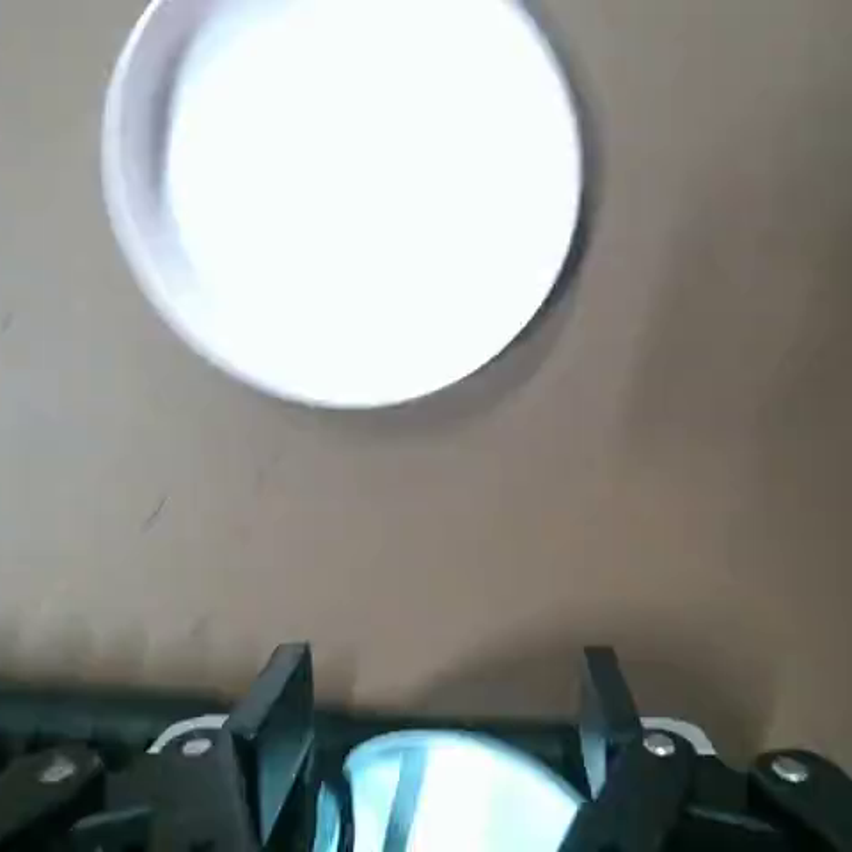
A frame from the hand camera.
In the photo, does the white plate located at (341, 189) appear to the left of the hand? yes
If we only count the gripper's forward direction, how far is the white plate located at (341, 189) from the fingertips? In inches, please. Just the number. 6
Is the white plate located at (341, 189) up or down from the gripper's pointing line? up
